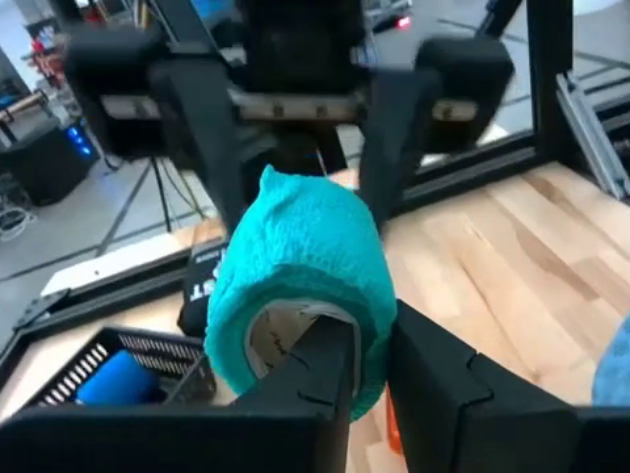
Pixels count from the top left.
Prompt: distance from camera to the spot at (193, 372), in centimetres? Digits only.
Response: 35.3

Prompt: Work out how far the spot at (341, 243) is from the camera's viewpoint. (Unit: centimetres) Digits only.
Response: 9.3

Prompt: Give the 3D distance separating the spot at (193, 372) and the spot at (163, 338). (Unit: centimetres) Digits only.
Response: 6.3

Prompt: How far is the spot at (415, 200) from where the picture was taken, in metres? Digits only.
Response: 0.523

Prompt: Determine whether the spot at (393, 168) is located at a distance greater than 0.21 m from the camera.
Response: No

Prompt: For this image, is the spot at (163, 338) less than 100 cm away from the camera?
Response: Yes

